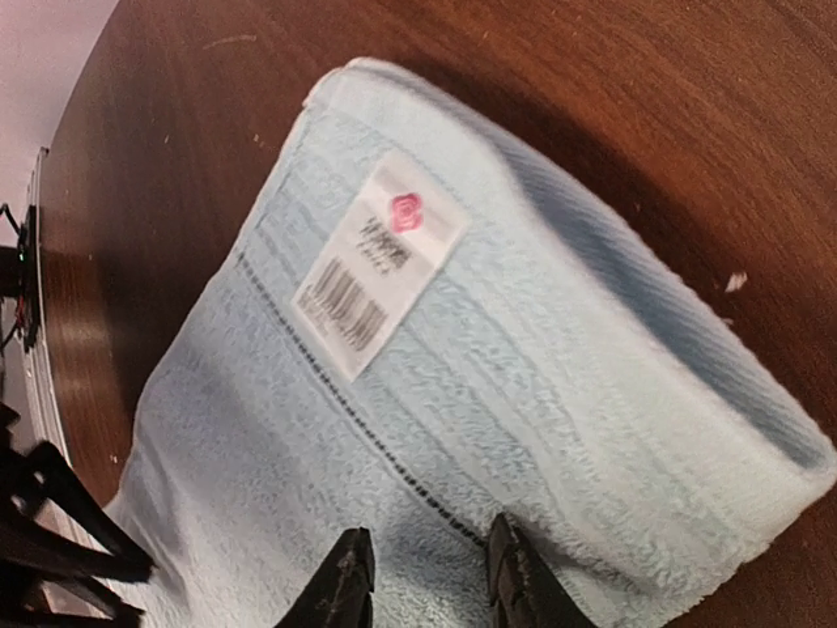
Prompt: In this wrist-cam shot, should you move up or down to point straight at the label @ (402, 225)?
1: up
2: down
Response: 1: up

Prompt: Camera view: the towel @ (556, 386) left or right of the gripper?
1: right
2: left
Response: 1: right

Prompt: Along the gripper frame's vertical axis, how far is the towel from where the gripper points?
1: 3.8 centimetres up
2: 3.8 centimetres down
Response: 1: 3.8 centimetres up

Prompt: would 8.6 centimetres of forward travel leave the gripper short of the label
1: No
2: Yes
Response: 1: No

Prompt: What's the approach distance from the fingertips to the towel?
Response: 1.1 centimetres

